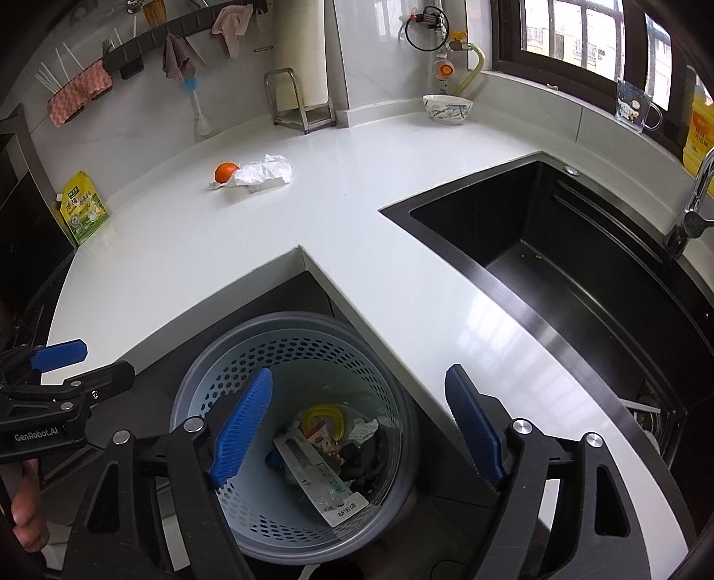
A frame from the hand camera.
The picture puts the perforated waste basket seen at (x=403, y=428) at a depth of 21.6 cm.
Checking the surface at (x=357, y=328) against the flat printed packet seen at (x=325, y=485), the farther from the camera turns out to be the flat printed packet seen at (x=325, y=485).
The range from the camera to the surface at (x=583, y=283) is 41.8 cm.
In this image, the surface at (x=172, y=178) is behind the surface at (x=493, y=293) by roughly 29.7 cm.
